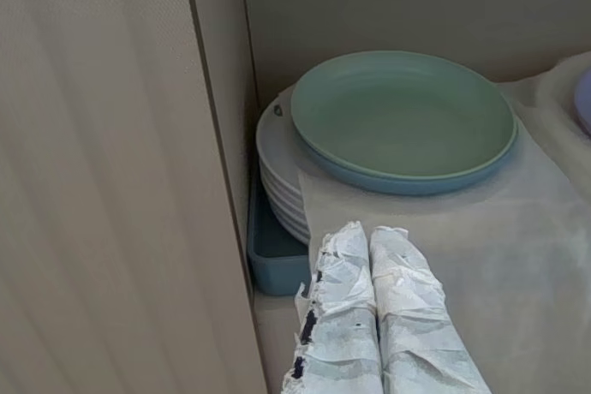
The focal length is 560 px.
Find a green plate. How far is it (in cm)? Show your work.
Pixel: (402, 115)
Edge pixels: (291, 100), (516, 130)
Size in pixels = sqrt((516 - 291)**2 + (130 - 100)**2) = 227 px
Physical size ~ 19.6 cm
Distance = focal length * physical size / size in pixels = 560 * 19.6 / 227 = 48.4 cm
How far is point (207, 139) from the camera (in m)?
0.315
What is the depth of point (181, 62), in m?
0.285
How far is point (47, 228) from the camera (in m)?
0.343
